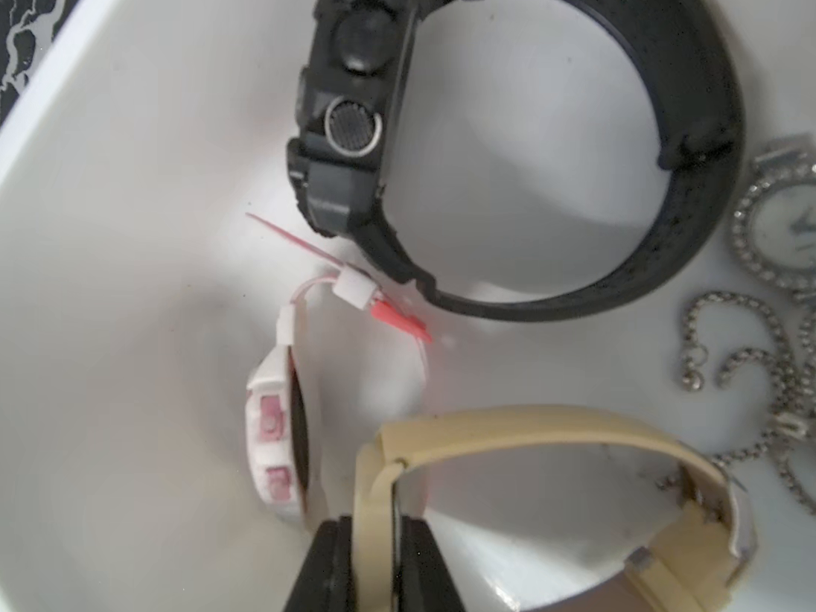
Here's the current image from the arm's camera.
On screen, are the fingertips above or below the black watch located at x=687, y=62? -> Below
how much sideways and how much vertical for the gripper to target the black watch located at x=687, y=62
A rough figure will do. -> Right 6 centimeters / up 8 centimeters
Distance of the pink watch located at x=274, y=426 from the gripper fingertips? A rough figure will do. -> 3 centimeters
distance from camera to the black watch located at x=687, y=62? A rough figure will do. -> 10 centimeters
